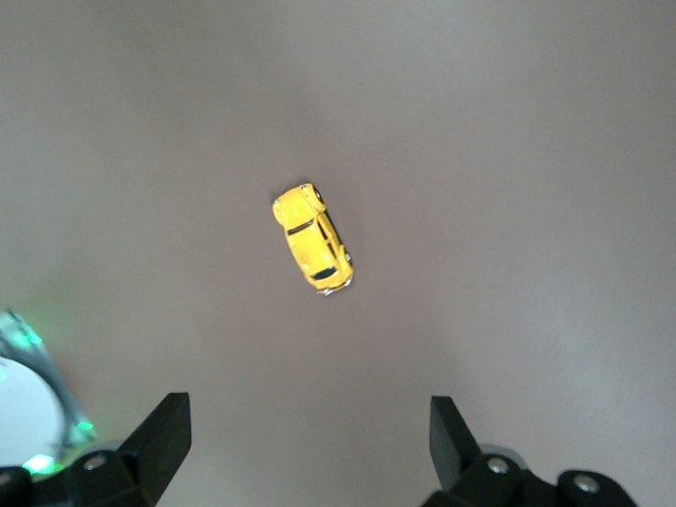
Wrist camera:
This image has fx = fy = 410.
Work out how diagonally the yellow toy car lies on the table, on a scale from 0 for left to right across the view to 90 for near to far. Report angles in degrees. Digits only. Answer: 61
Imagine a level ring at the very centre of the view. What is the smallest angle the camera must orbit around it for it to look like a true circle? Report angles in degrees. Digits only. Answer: 17
